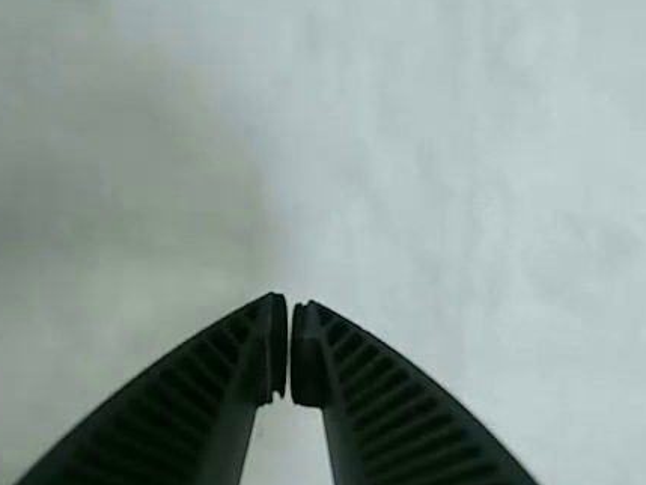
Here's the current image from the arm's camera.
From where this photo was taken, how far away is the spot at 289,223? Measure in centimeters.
13.2 centimeters

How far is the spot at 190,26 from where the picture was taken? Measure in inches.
4.6 inches

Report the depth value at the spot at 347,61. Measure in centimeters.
12.0 centimeters

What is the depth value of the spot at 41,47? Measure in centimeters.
11.9 centimeters

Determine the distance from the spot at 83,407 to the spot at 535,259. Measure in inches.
3.9 inches

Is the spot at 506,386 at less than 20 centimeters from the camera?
Yes

